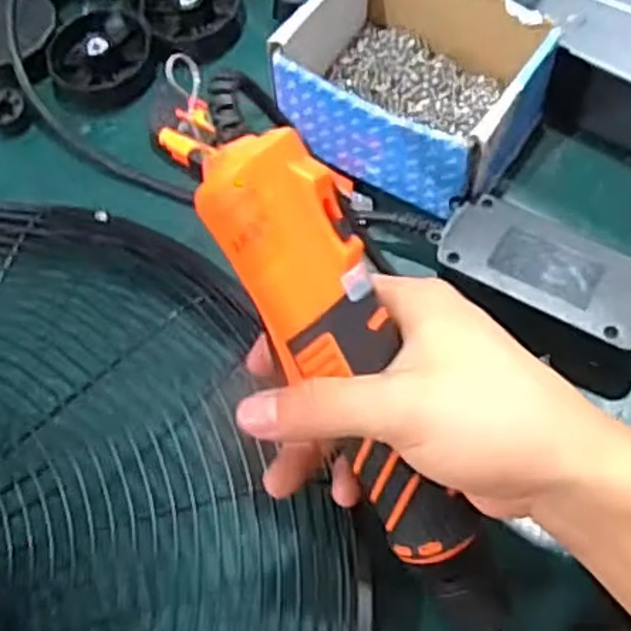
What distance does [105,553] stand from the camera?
16.06 inches

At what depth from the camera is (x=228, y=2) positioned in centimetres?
55.9

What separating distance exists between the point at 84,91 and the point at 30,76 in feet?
0.110

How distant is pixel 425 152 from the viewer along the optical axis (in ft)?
1.390

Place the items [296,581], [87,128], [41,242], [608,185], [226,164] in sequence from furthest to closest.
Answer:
[87,128] > [608,185] > [41,242] > [296,581] > [226,164]

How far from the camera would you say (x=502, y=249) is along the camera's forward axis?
426 millimetres

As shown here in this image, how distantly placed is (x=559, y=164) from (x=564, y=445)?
0.257 meters

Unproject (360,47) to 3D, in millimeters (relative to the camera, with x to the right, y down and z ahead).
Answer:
(29, -170, 513)

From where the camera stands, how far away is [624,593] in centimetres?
30.6

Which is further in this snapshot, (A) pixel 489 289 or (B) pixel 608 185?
(B) pixel 608 185

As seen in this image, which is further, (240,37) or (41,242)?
(240,37)

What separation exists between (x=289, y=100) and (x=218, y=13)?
0.447ft

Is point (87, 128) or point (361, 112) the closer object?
point (361, 112)

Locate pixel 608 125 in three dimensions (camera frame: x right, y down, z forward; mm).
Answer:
(177, -115, 481)

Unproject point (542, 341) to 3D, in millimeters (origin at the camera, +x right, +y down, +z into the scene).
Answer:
(122, 14, 427)

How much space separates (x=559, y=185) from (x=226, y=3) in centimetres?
26.0

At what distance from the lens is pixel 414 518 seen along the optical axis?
32.2 cm

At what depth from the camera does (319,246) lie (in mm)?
285

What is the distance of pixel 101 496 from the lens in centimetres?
42.1

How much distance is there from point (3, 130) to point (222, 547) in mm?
315

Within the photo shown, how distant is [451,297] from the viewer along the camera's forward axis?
1.019 feet

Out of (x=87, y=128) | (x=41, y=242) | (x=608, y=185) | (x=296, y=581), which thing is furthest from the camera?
(x=87, y=128)
